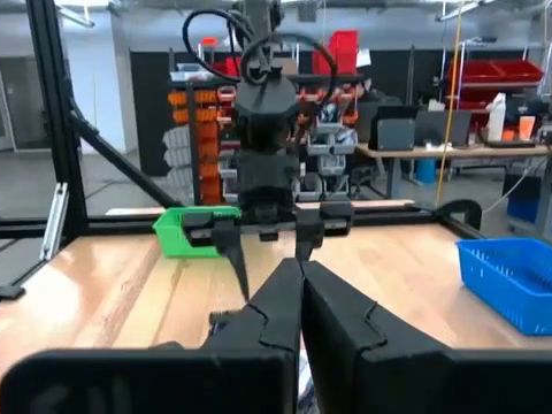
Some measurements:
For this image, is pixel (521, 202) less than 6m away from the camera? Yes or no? yes
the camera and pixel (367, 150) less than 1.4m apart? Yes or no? no
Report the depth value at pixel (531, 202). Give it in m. 2.90m
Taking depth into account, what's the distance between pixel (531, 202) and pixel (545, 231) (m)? 0.26m
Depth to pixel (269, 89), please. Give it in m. 0.38m
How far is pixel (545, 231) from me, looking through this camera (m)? 2.74m
